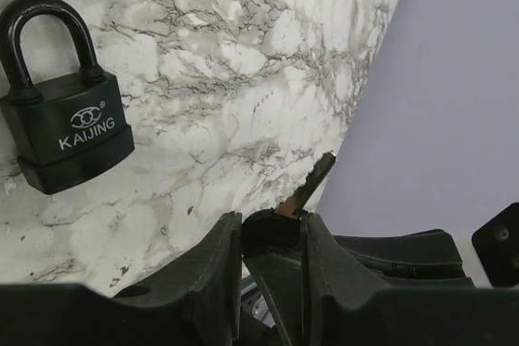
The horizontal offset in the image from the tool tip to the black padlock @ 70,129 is 10 cm to the left.
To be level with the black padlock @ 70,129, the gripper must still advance 5 cm.
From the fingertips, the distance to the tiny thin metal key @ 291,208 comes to 1 cm.
